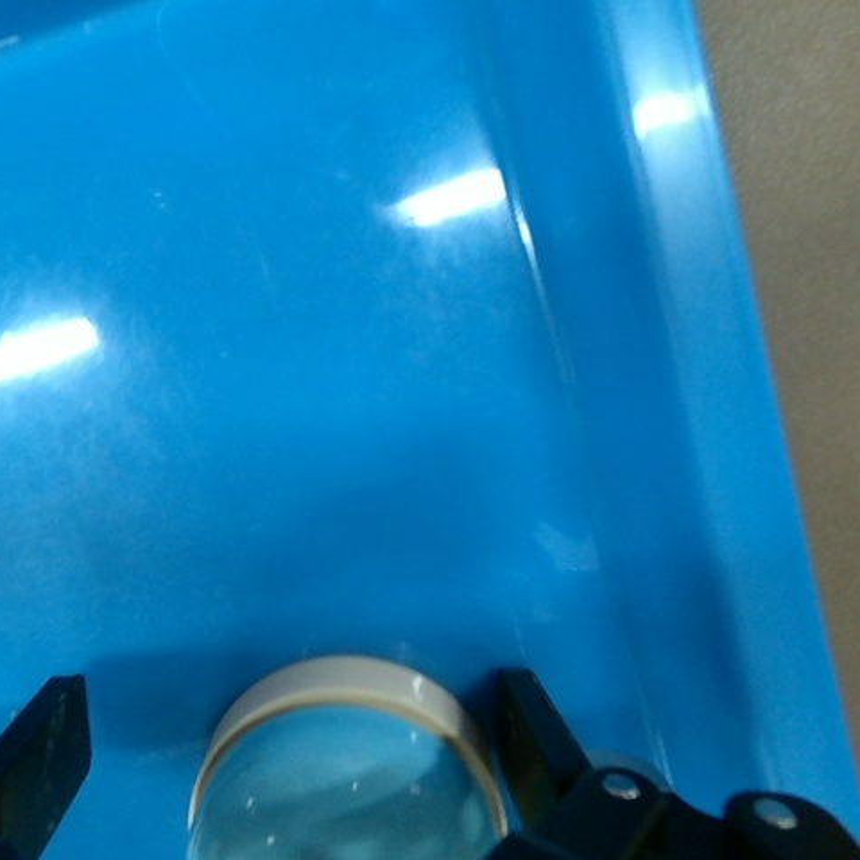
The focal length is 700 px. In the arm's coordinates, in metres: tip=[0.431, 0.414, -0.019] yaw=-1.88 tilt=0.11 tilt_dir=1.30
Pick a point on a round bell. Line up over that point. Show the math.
Round bell: pixel (352, 773)
Going straight down, the gripper lands at: (291, 685)
Error right in the picture ≈ 0.018 m
Error up in the picture ≈ 0.005 m, ignoring height (the point only appears below the landing spot because of the viewpoint)
Picture right, in the arm's axes = (cos(yaw), sin(yaw)) = (cos(-1.88), sin(-1.88)) = (-0.304, -0.953)
Picture up, in the arm's axes = (-sin(yaw), cos(yaw)) = (0.953, -0.304)
Move = error right × picture right + error up × picture up = 0.018 × (-0.304, -0.953) + 0.005 × (0.953, -0.304) = (-0.001, -0.019) m
New position = tip + move = (0.431, 0.414) + (-0.001, -0.019) = (0.430, 0.395) m
Distance to move = √((-0.001)² + (-0.019)²) = 0.019 m
Lined up to begin with (within 0.02 m)? 0.019 < 0.02, so yes
